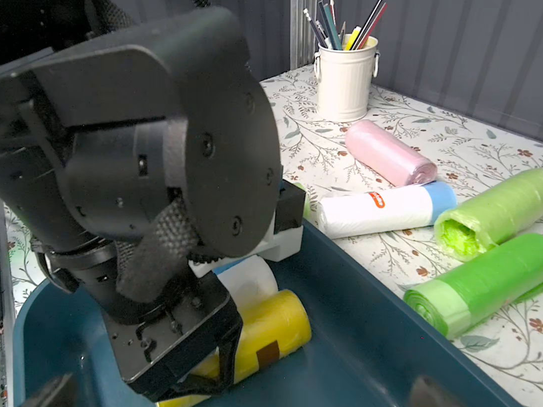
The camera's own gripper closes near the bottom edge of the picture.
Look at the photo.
Q1. Quick one: depth of the yellow roll?
A1. approx. 263 mm

Q2. how much to nudge the hand left or right for the yellow roll
A2. right 21 mm

